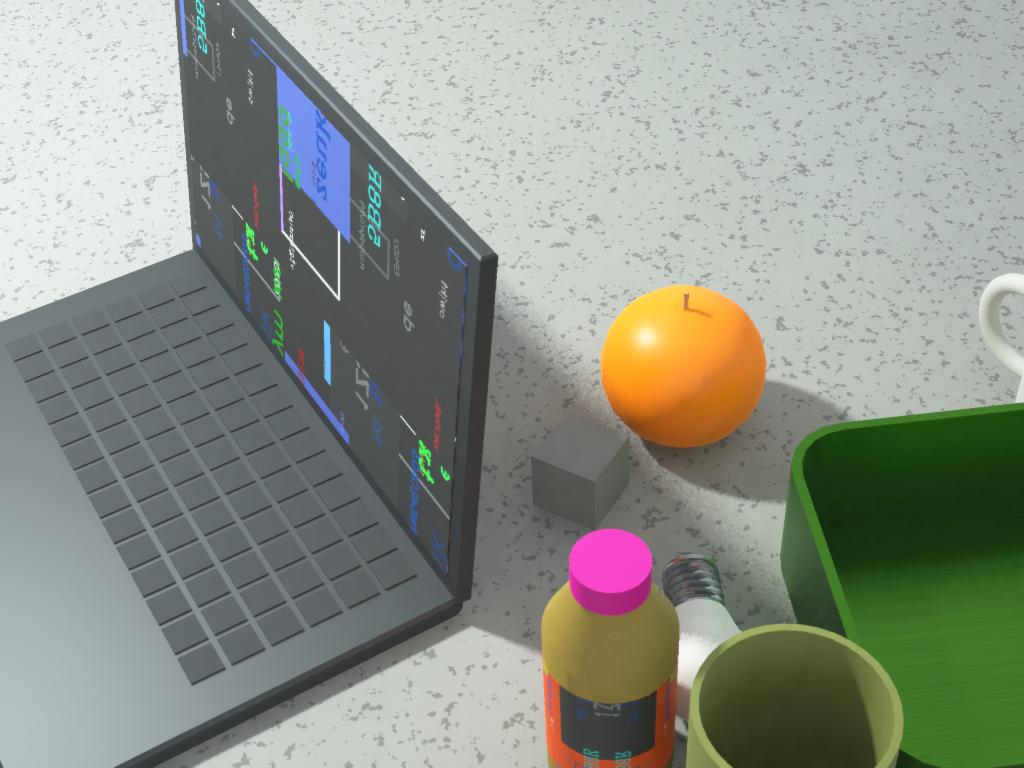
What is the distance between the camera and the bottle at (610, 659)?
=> Estimated at 55.9 cm.
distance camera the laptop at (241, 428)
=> Depth: 77.5 cm.
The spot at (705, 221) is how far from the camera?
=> 90.2 cm.
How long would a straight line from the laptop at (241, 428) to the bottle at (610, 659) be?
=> 28.7 cm or so.
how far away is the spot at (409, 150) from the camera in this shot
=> That's 96.7 cm.
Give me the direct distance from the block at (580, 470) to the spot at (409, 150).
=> I get 33.0 cm.
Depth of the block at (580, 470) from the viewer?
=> It's about 71.4 cm away.
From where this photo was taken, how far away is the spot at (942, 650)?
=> The depth is 67.0 cm.
